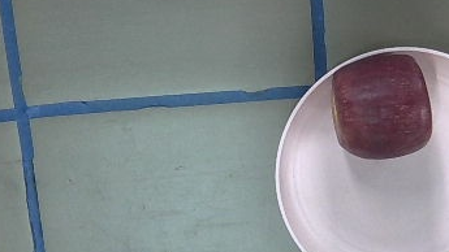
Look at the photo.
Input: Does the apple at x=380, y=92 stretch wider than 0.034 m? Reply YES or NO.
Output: YES.
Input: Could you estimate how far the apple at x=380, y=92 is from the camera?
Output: I'd estimate 0.406 m.
